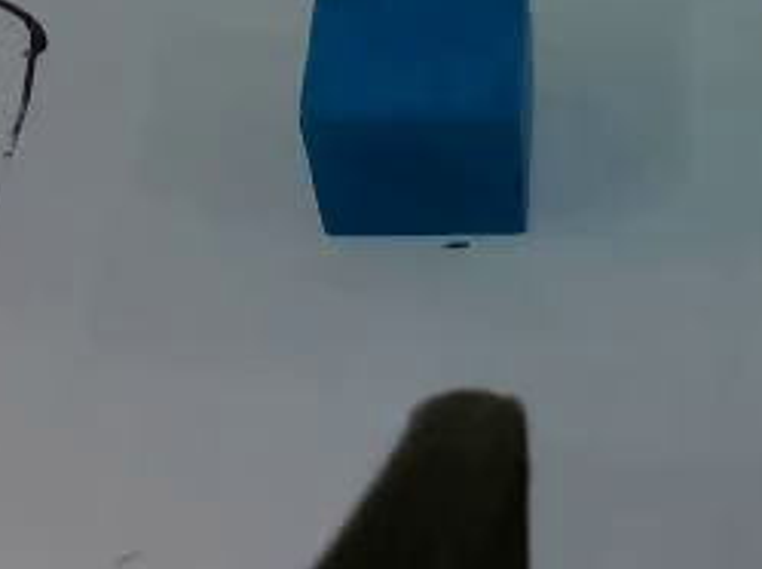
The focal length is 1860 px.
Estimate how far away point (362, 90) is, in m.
0.41
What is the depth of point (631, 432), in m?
0.41
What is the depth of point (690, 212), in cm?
45.0
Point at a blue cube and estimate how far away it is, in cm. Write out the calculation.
Location: (417, 53)
Edges: (304, 90), (527, 90)
Size in the image = 527 - 304 = 223 px
Real size ≈ 4.9 cm
Distance from the camera = focal length × real size / size in the image = 1860 × 4.9 / 223 = 40.9 cm
